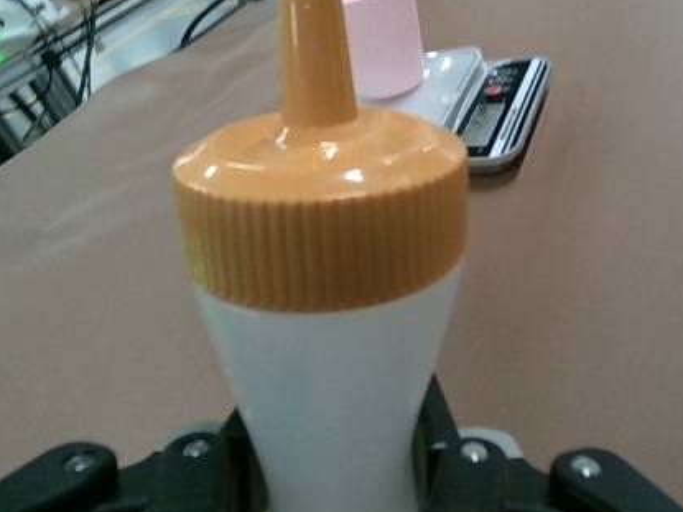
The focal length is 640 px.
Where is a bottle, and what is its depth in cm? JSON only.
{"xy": [323, 208], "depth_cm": 8.1}
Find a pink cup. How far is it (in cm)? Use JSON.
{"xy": [382, 25], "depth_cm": 44.7}
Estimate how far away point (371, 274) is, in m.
0.085
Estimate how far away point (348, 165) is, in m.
0.087
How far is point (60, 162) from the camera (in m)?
0.700
